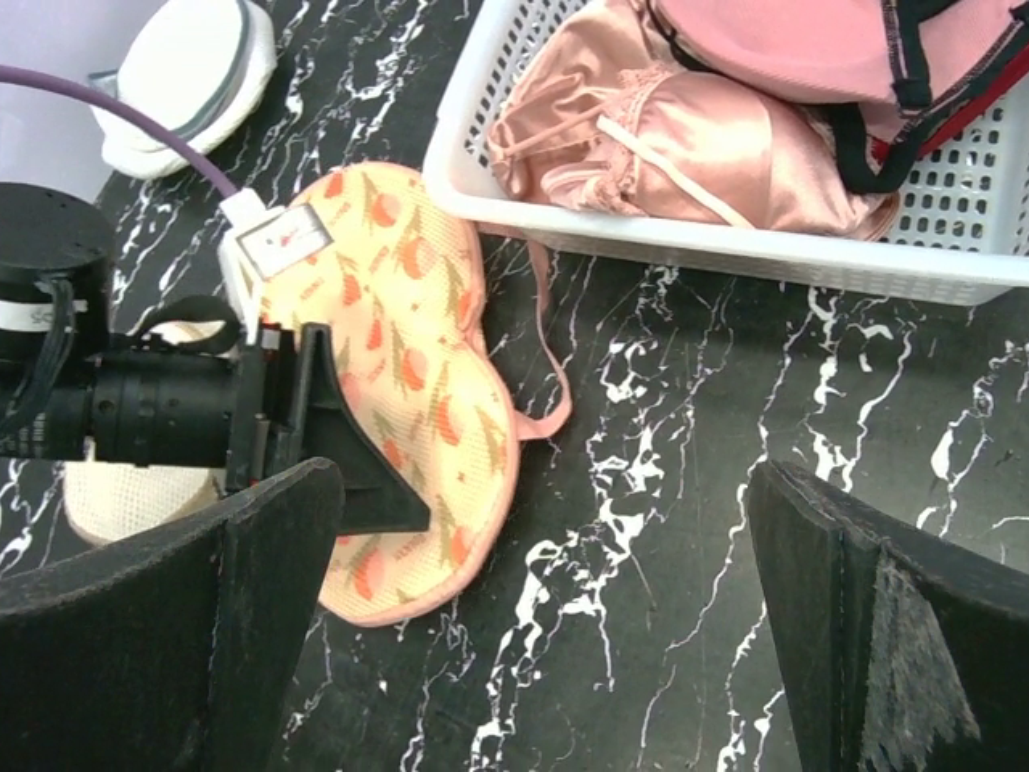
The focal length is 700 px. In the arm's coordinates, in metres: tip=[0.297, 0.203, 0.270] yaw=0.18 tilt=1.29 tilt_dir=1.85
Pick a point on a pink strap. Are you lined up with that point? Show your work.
Pink strap: pixel (531, 427)
Going straight down, the gripper lands at: (715, 596)
Gap right in the picture ≈ -0.100 m
Gap up in the picture ≈ 0.103 m
Picture right, in the arm's axes = (cos(yaw), sin(yaw)) = (cos(0.18), sin(0.18)) = (0.984, 0.179)
Picture up, in the arm's axes = (-sin(yaw), cos(yaw)) = (-0.179, 0.984)
Move = gap right × picture right + gap up × picture up = -0.100 × (0.984, 0.179) + 0.103 × (-0.179, 0.984) = (-0.117, 0.083) m
Goal = tip + move = (0.297, 0.203) + (-0.117, 0.083) = (0.180, 0.286) m
Distance to move = √((-0.117)² + 0.083²) = 0.143 m
Lined up (within 0.02 m)? 0.143 ≥ 0.02, so no
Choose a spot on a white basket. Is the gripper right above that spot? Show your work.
White basket: pixel (1028, 200)
Going straight down, the gripper lands at: (715, 596)
Gap right in the picture ≈ 0.185 m
Gap up in the picture ≈ 0.190 m
Picture right, in the arm's axes = (cos(yaw), sin(yaw)) = (cos(0.18), sin(0.18)) = (0.984, 0.179)
Picture up, in the arm's axes = (-sin(yaw), cos(yaw)) = (-0.179, 0.984)
Move = gap right × picture right + gap up × picture up = 0.185 × (0.984, 0.179) + 0.190 × (-0.179, 0.984) = (0.148, 0.220) m
Goal = tip + move = (0.297, 0.203) + (0.148, 0.220) = (0.445, 0.423) m
Distance to move = √(0.148² + 0.220²) = 0.265 m
Lined up (within 0.02 m)? 0.265 ≥ 0.02, so no
